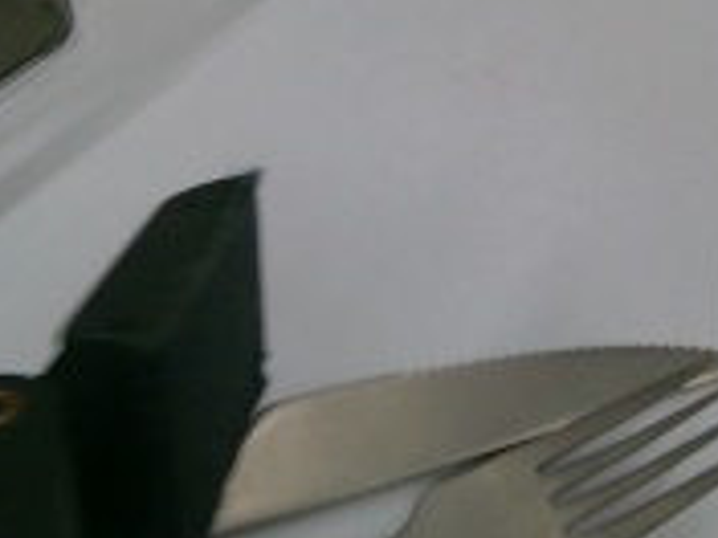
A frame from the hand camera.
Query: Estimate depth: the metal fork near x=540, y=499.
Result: 0.161 m
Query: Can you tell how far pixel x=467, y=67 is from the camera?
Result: 0.230 m
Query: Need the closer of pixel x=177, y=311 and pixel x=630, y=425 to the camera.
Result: pixel x=177, y=311
